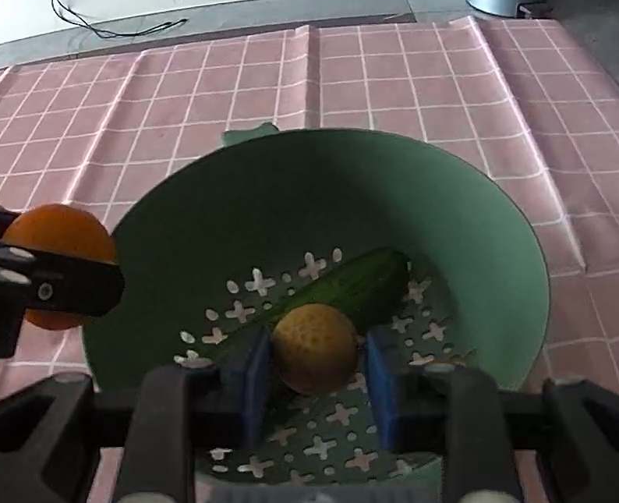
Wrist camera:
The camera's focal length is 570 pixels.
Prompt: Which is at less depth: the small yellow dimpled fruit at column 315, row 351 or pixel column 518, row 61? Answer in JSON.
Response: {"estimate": "small yellow dimpled fruit at column 315, row 351"}

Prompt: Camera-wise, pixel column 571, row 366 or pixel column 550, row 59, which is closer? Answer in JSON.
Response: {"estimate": "pixel column 571, row 366"}

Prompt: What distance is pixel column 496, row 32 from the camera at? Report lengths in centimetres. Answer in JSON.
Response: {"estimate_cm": 53.5}

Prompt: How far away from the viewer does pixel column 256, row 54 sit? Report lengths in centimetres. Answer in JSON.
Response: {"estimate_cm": 54.8}

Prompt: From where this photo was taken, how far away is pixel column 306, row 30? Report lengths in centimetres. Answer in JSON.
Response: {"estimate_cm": 56.5}

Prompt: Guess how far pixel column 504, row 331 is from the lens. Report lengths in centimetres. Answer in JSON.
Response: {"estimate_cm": 25.4}

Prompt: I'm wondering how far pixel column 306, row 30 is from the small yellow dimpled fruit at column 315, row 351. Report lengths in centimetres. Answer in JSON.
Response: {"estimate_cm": 48.8}

